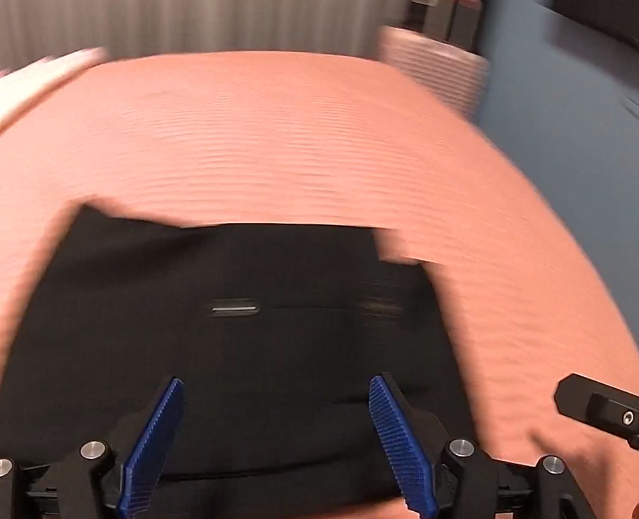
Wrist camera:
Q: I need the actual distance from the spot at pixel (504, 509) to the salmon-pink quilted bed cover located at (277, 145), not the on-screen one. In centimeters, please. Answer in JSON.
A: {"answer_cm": 51.0}
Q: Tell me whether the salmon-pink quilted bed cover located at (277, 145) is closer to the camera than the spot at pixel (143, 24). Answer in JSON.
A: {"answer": true}
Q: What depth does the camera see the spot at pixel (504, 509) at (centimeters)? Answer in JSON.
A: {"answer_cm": 6.1}
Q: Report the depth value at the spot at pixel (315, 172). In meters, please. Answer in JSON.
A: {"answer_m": 0.459}
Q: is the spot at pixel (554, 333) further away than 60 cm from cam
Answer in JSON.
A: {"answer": false}
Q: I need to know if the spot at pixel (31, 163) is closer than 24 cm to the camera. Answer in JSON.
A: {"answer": false}
